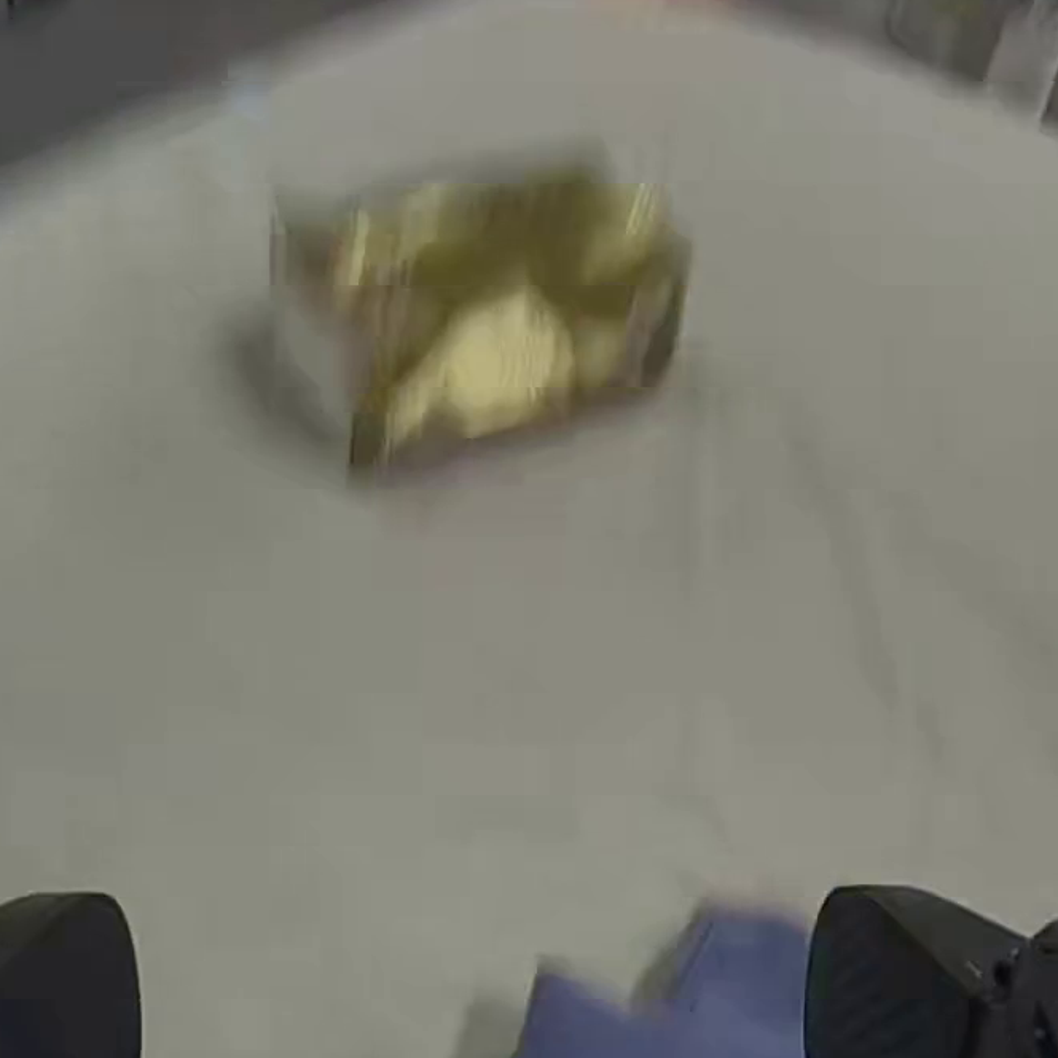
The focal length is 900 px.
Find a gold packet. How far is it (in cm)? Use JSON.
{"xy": [458, 306], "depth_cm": 33.9}
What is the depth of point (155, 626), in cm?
29.8
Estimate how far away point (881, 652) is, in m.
0.299
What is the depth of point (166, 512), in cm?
33.6
